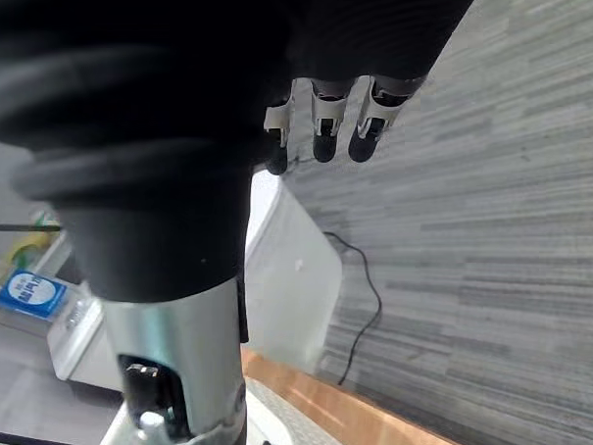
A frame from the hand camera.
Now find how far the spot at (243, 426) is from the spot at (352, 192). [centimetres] 111.8 centimetres
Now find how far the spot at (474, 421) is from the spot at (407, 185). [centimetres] 65.7 centimetres
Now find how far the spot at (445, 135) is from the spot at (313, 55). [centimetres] 108.0 centimetres
